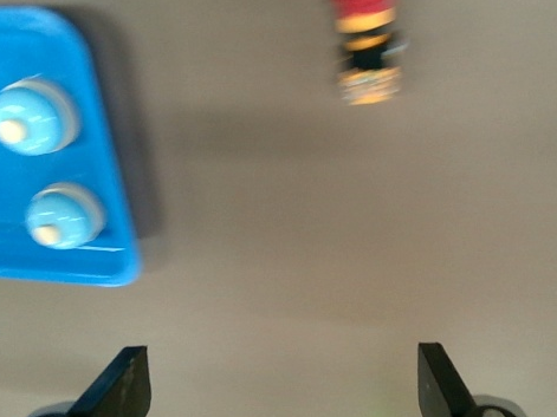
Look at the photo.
In three-dimensional space, how far apart are the spot at pixel (172, 34) and the spot at pixel (336, 202)? Tell me briefly. Answer: Just about 19.3 cm.
Does the spot at pixel (172, 34) lie beyond 16 cm of the camera? Write 1 for yes and 0 for no. Answer: 1
Which is the closer of the two, the spot at pixel (348, 106) or the spot at pixel (141, 203)? Answer in a sentence. Answer: The spot at pixel (348, 106) sits closer.
Can you measure the spot at pixel (348, 106) to the spot at pixel (500, 281)? Tell me briefly. Answer: approx 22.1 cm
How far does the spot at pixel (232, 165) lie from the point of view of this shot? Tell me briefly. Answer: Around 40.7 cm.
i need the depth for the spot at pixel (500, 281)
Tell me briefly. Answer: Maybe 41.5 cm.
distance the spot at pixel (66, 190) and the spot at pixel (141, 203)
Tell me briefly. Answer: Straight line: 6.8 cm.
In this photo, does the spot at pixel (66, 190) lie less than 100 cm from the point the shot was taken from? Write 1 for yes and 0 for no. Answer: 1
